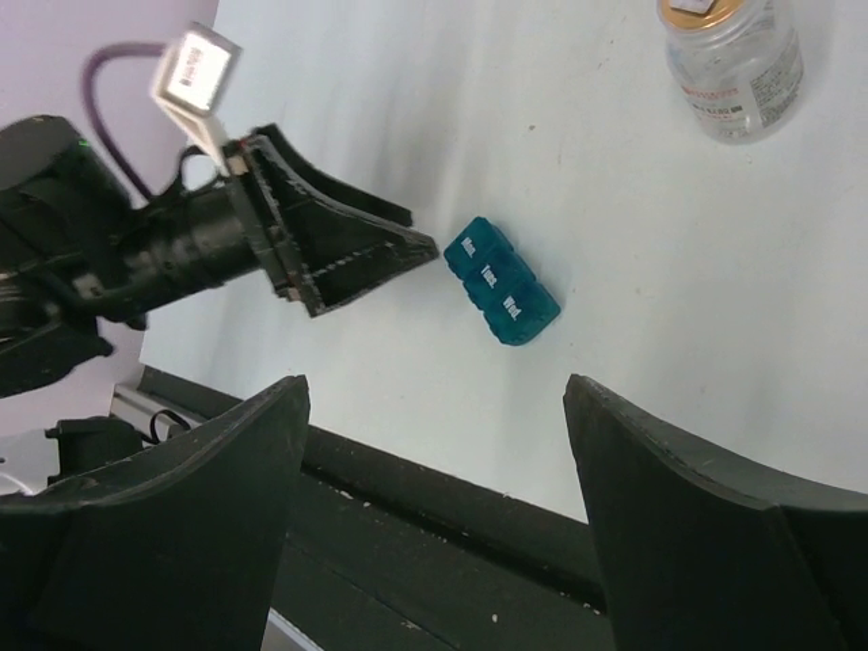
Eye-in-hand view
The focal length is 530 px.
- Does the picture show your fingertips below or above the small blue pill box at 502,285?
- Below.
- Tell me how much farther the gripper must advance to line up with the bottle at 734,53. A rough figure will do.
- 0.15 metres.
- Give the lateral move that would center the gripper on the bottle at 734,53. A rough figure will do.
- Right: 0.13 metres.
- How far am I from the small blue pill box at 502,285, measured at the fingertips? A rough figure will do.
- 0.19 metres.
